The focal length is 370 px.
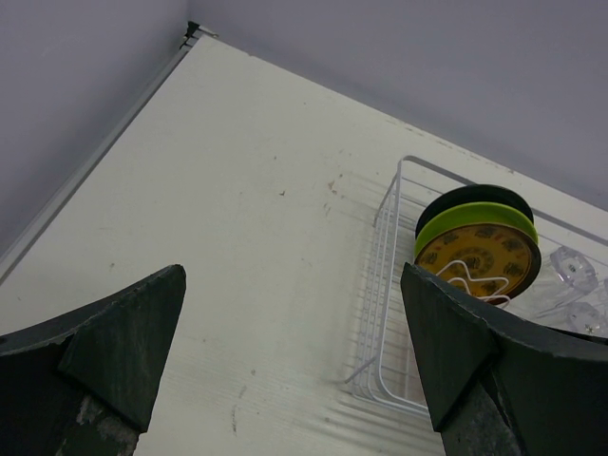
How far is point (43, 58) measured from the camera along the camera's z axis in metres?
0.38

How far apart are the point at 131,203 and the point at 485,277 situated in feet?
1.48

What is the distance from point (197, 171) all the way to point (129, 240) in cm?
13.4

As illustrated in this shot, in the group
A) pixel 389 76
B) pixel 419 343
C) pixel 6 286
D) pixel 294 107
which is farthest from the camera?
pixel 389 76

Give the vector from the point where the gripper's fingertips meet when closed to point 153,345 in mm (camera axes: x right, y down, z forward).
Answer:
(-44, 13, -27)

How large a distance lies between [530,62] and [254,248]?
55.5cm

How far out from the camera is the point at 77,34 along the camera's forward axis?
0.42 meters

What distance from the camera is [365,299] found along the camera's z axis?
0.48 metres

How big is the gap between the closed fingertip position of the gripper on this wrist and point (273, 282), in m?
0.31

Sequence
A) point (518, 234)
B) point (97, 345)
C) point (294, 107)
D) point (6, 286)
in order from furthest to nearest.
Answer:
point (294, 107) > point (518, 234) > point (6, 286) > point (97, 345)

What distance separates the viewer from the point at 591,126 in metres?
0.68

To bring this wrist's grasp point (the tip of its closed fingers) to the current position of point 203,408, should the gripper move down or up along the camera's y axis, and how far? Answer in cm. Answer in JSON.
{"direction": "down", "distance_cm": 14.9}

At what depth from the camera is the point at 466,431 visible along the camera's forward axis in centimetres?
9.3

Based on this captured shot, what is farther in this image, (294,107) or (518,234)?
(294,107)

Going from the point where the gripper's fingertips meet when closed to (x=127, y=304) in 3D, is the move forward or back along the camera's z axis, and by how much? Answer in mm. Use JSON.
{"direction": "back", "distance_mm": 43}

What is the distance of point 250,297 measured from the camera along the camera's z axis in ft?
1.43

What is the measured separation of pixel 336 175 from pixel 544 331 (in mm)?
512

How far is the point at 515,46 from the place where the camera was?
600 mm

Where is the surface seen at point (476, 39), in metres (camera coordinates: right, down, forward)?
(0.276, -0.317, 0.607)

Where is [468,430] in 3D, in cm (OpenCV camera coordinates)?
(4.0, 5.0, 9.2)

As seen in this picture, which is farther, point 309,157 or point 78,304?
point 309,157

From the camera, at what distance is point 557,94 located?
64.5cm

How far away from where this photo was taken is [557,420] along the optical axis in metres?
0.06

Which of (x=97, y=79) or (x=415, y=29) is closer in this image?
(x=97, y=79)

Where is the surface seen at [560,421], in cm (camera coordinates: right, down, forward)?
(4.2, 3.2, 6.1)

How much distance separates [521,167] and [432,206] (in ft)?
1.40

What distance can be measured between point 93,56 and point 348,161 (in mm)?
382
